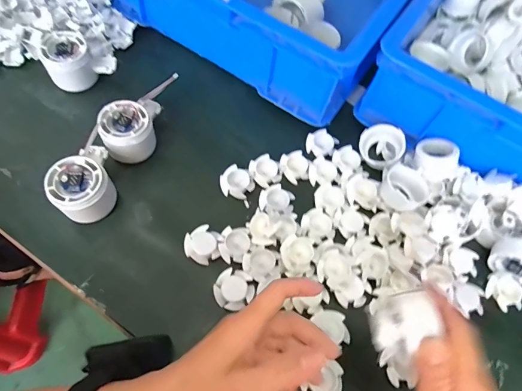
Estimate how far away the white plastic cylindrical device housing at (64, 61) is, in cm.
46.0
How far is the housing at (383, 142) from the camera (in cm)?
46.0
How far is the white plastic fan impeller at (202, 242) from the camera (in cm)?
38.6
